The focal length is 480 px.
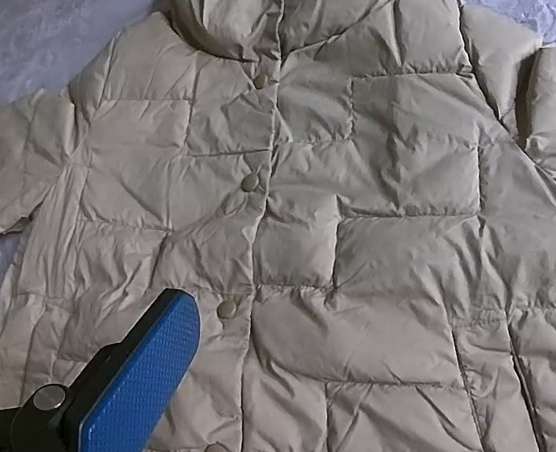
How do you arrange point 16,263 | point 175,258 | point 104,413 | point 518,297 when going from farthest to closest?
point 16,263
point 175,258
point 518,297
point 104,413

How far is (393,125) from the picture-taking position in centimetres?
34.3

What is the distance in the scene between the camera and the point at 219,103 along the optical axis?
1.359 feet

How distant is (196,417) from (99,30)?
1.468 ft

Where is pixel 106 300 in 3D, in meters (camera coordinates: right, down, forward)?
(-0.137, 0.061, 0.359)

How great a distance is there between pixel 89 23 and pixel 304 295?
448 mm

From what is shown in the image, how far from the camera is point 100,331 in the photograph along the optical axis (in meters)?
0.346

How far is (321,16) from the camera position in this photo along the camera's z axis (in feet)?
1.233

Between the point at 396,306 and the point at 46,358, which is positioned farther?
the point at 46,358

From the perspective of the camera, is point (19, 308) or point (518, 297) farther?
point (19, 308)

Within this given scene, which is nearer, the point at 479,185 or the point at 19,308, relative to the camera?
the point at 479,185

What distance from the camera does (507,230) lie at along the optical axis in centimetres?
28.3

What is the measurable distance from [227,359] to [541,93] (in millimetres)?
291

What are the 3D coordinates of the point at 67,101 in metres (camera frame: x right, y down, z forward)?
(-0.230, -0.119, 0.463)

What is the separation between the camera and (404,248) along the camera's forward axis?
30.3 centimetres

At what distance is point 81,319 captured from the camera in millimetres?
362

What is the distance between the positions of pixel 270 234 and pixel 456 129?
6.03 inches

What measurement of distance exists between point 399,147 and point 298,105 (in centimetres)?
10.0

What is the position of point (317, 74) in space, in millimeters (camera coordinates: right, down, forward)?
(32, -127, 391)

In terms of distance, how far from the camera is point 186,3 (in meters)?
0.415

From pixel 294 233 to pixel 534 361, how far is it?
18.1cm

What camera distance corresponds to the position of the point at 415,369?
279mm

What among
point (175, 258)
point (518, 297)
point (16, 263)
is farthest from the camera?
point (16, 263)
